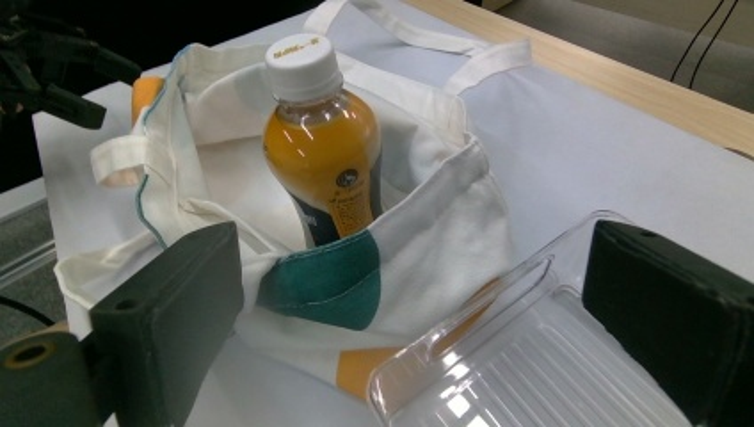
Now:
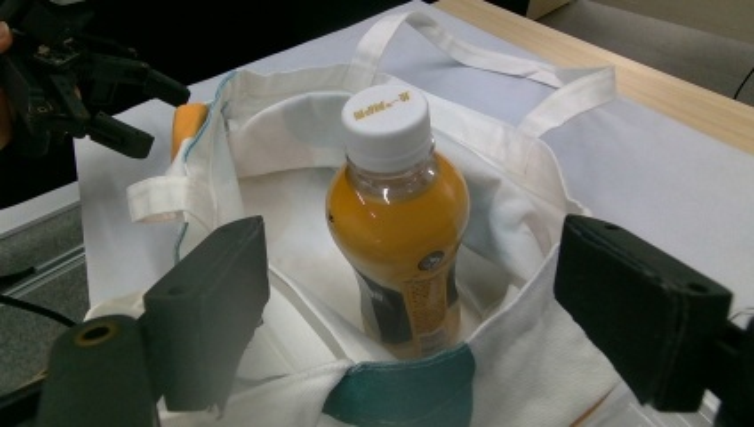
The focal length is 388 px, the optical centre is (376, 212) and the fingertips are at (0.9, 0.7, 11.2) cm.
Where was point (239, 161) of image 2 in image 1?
[196, 129]
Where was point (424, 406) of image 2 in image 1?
[340, 286]
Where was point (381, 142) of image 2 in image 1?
[294, 74]
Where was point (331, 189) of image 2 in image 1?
[266, 126]
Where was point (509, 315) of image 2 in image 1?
[404, 211]
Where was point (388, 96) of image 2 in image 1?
[302, 41]
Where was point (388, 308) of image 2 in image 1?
[322, 231]
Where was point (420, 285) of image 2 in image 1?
[344, 205]
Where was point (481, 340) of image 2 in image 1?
[380, 228]
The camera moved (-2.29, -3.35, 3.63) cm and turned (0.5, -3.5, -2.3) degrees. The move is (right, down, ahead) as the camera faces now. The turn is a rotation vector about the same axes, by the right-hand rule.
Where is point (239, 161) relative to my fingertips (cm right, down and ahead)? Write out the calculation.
Match in image 1: (196, 129)
Lens distortion: small
Corrected for the turn = (196, 129) rotated by (-0.5, 3.5, 2.3) degrees = (228, 128)
Parallax in y = 128 − 161 = -33 px
Pixels from centre = 128 − 212 = -84 px
Depth = (focal length × move down − pixels from centre × move ahead) / parallax = (388 × (-3.35) − (-84) × 3.63) / (-33) = (-1299.8 − (-304.92)) / (-33) = -994.88 / (-33) = 30.1 cm
Right of the camera = (x − centre x) × depth / focal length = (239 − 376) × 30.1 / 388 = -10.6 cm
Down from the camera = (y − centre y) × depth / focal length = (161 − 212) × 30.1 / 388 = -4.0 cm
From the fingertips = (right, down, depth) − fingertips = (-10.6, -4.0, 30.1) − (0.9, 0.7, 11.2) = (-11.5, -4.7, 18.9) cm
Would the fingertips close on that exact spot? no
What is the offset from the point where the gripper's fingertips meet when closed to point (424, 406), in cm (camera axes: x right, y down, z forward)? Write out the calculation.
Match in image 1: (340, 286)
Lens distortion: small
Corrected for the turn = (340, 286) rotated by (-0.5, 3.5, 2.3) degrees = (361, 288)
Parallax in y = 288 − 406 = -118 px
Pixels from centre = 288 − 212 = 76 px
Depth = (focal length × move down − pixels from centre × move ahead) / parallax = (388 × (-3.35) − 76 × 3.63) / (-118) = (-1299.8 − 275.88) / (-118) = -1575.68 / (-118) = 13.4 cm
Right of the camera = (x − centre x) × depth / focal length = (424 − 376) × 13.4 / 388 = 1.7 cm
Down from the camera = (y − centre y) × depth / focal length = (406 − 212) × 13.4 / 388 = 6.7 cm
From the fingertips = (right, down, depth) − fingertips = (1.7, 6.7, 13.4) − (0.9, 0.7, 11.2) = (0.8, 6.0, 2.2) cm
Would the fingertips close on that exact spot? no
